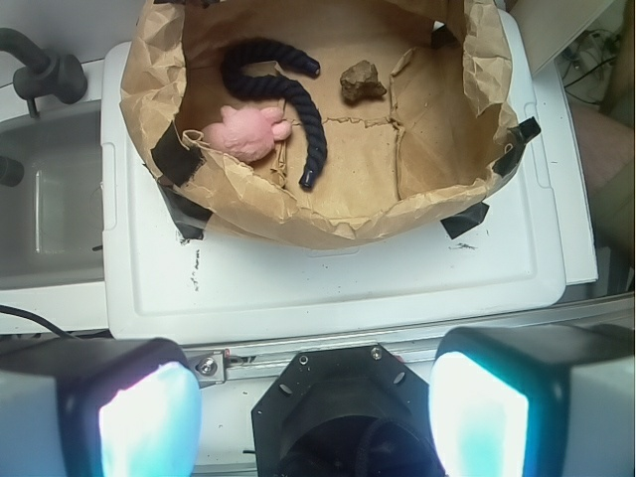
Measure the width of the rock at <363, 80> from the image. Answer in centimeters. 3.2 centimeters.
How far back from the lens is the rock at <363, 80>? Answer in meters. 0.271 meters.
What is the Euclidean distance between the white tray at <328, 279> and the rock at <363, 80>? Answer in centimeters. 17.1 centimeters.
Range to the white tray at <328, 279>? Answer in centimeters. 28.7 centimeters.
